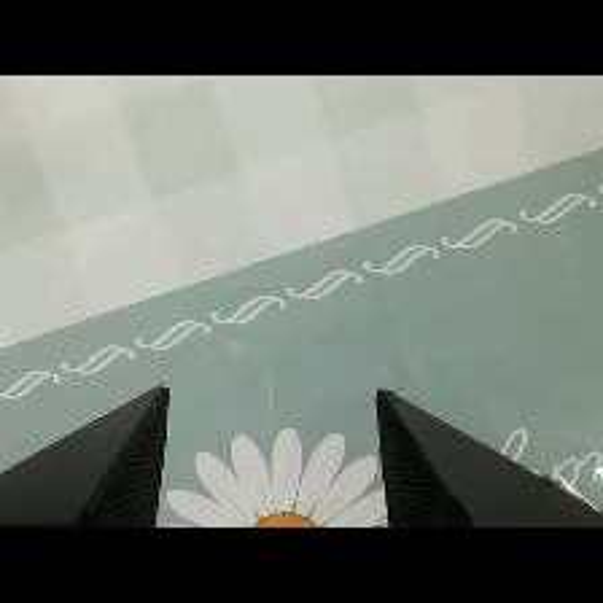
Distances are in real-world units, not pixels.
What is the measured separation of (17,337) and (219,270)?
3.66 inches

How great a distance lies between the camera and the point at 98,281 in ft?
0.914

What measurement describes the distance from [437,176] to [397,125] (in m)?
0.028

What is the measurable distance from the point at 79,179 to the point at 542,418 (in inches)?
9.11

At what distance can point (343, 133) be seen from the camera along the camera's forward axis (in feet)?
0.892

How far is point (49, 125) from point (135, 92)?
3.8cm

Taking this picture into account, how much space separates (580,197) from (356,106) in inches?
4.15

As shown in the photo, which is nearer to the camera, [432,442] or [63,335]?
[432,442]

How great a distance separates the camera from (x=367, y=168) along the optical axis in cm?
27.5

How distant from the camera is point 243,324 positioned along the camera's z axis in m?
0.285

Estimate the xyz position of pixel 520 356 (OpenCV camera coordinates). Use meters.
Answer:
(0.109, 0.020, 0.292)

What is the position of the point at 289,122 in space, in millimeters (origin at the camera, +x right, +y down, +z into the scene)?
(4, -79, 270)

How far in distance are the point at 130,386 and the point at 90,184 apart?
0.089m

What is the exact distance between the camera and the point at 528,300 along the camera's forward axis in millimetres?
288

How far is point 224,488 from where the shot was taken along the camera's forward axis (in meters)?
0.298

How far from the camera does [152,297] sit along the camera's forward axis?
28.1 centimetres

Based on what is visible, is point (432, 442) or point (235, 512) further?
point (235, 512)

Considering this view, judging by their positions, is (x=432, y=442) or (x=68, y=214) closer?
(x=432, y=442)

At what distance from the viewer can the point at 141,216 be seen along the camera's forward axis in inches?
10.80

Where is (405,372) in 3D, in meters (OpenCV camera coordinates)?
(0.056, 0.028, 0.291)

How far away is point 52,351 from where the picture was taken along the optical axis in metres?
0.284
